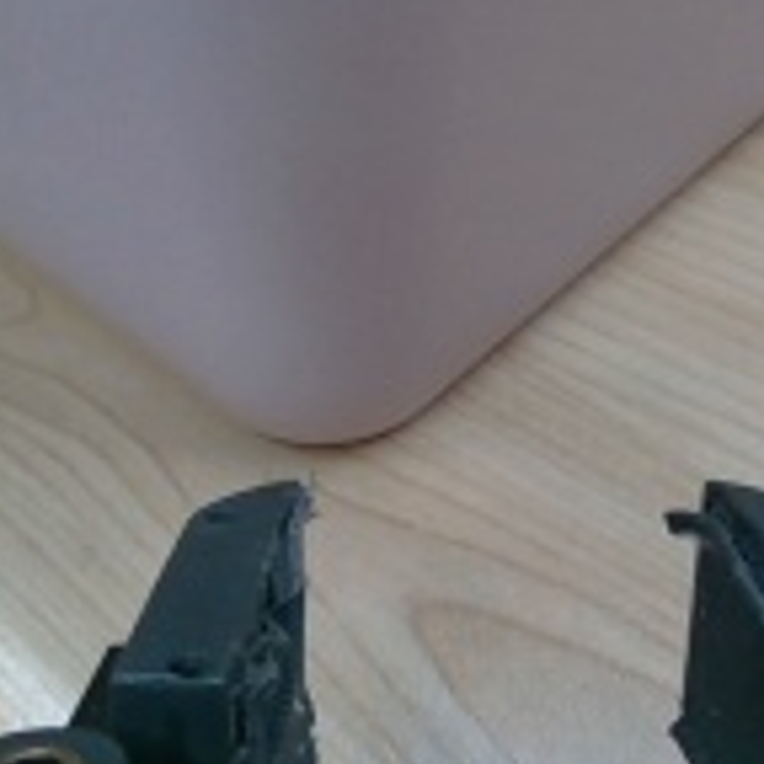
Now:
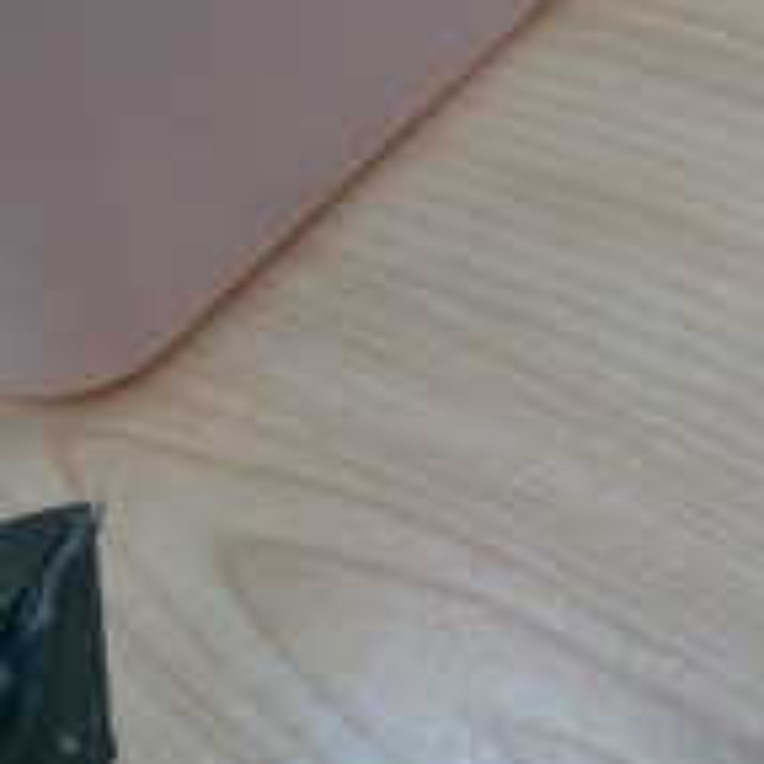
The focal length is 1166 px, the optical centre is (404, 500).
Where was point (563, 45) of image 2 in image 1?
[736, 183]
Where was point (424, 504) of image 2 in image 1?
[598, 587]
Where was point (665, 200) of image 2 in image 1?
out of view
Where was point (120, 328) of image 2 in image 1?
[341, 397]
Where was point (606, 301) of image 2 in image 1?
out of view
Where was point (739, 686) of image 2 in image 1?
out of view
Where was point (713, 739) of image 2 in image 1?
out of view
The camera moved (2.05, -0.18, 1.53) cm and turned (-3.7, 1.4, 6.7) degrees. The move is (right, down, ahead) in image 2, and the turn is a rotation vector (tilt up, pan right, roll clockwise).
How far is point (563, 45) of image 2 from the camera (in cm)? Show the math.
Same point in image 1: (736, 183)
Lens distortion: small
Without the rotation = (736, 183) rotated by (3.7, -1.4, -6.7) degrees = (668, 67)
Parallax in x = 668 - 563 = 105 px
Pixels from centre = 668 - 404 = 264 px
Depth = (focal length * move right - pixels from centre * move ahead) / parallax = (1166 * 2.05 - 264 * 1.53) / 105 = (2390.3 - 403.92) / 105 = 1986.38 / 105 = 18.9 cm
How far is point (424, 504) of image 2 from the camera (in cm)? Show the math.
Same point in image 1: (598, 587)
Lens distortion: small
Without the rotation = (598, 587) rotated by (3.7, -1.4, -6.7) degrees = (573, 490)
Parallax in x = 573 - 424 = 149 px
Pixels from centre = 573 - 404 = 169 px
Depth = (focal length * move right - pixels from centre * move ahead) / parallax = (1166 * 2.05 - 169 * 1.53) / 149 = (2390.3 - 258.57) / 149 = 2131.73 / 149 = 14.3 cm
